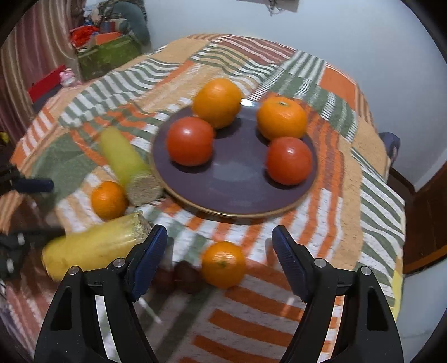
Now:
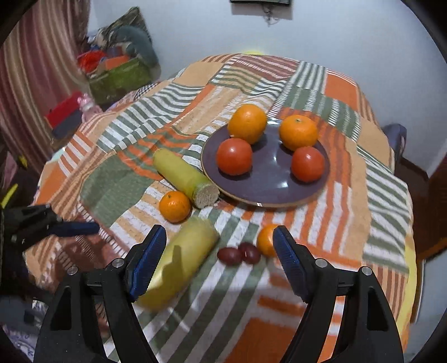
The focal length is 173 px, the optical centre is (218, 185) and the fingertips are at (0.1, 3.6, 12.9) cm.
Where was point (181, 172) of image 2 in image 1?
[118, 156]
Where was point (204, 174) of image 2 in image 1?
[147, 162]
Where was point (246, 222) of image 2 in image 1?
[191, 232]
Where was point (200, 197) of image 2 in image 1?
[134, 191]
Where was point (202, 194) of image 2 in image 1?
[137, 187]
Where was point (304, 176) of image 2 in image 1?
[282, 175]
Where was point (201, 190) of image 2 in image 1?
[135, 182]
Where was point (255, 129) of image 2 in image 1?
[223, 109]
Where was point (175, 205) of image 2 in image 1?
[104, 198]
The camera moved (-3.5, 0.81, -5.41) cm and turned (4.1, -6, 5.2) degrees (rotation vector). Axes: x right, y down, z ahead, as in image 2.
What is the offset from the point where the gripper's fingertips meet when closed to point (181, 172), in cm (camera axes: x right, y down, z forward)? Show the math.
In image 1: (118, 156)
Lens distortion: too large to triangulate
Depth ≈ 20.5 cm
Right of the camera = (x − centre x) × depth ÷ focal length = (181 − 218) × 20.5 ÷ 173 = -4.4 cm
Down from the camera = (y − centre y) × depth ÷ focal length = (172 − 185) × 20.5 ÷ 173 = -1.5 cm
Offset = (right, down, depth) − fingertips = (-4.4, -1.5, 20.5) − (0.1, 3.6, 12.9) = (-4.5, -5.1, 7.6) cm
Would the fingertips close on that exact spot? no
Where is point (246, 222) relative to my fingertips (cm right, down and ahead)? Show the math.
In image 1: (191, 232)
Lens distortion: small
Without the rotation = (191, 232) rotated by (-4.1, 6, -5.2) degrees = (214, 247)
Parallax in x = 214 − 246 = -32 px
Pixels from centre = 214 − 218 = -4 px
Depth = (focal length × move right − pixels from centre × move ahead) ÷ parallax = (173 × (-3.5) − (-4) × (-5.41)) ÷ (-32) = (-605.5 − 21.64) ÷ (-32) = -627.14 ÷ (-32) = 19.6 cm
Right of the camera = (x − centre x) × depth ÷ focal length = (246 − 218) × 19.6 ÷ 173 = 3.2 cm
Down from the camera = (y − centre y) × depth ÷ focal length = (222 − 185) × 19.6 ÷ 173 = 4.2 cm
Offset = (right, down, depth) − fingertips = (3.2, 4.2, 19.6) − (0.1, 3.6, 12.9) = (3.1, 0.6, 6.7) cm
Would the fingertips close on that exact spot? no
